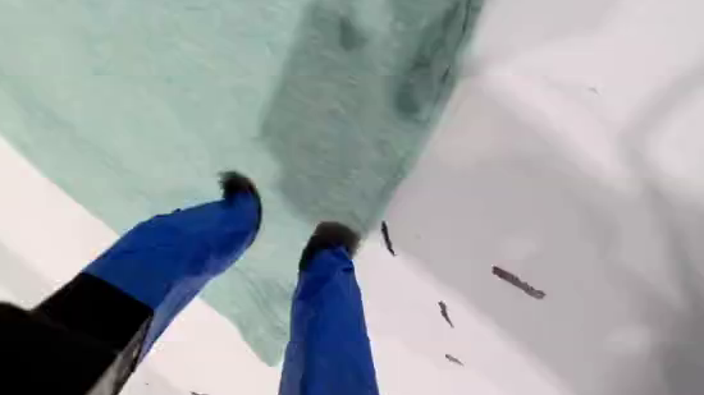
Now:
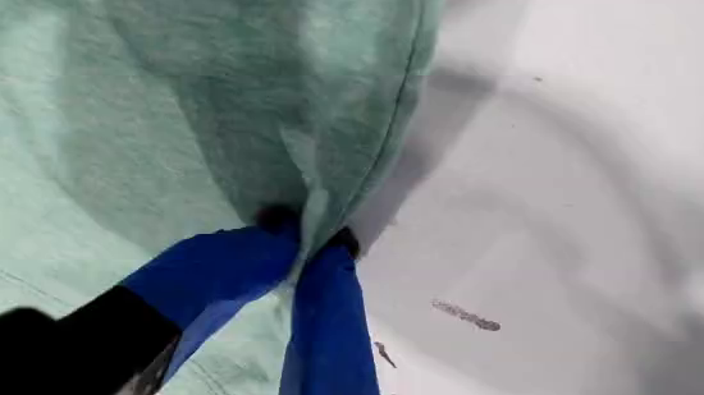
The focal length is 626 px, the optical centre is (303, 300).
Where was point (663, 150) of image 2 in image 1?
out of view
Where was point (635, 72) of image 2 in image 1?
out of view
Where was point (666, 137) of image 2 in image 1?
out of view
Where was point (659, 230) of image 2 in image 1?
out of view
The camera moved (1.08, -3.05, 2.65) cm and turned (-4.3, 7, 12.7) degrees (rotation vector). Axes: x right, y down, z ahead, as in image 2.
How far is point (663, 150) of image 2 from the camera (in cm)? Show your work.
Same point in image 1: out of view, so can't triangulate
Depth ~ 13.8 cm
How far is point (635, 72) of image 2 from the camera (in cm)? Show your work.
Same point in image 1: out of view, so can't triangulate
Depth ~ 13.0 cm
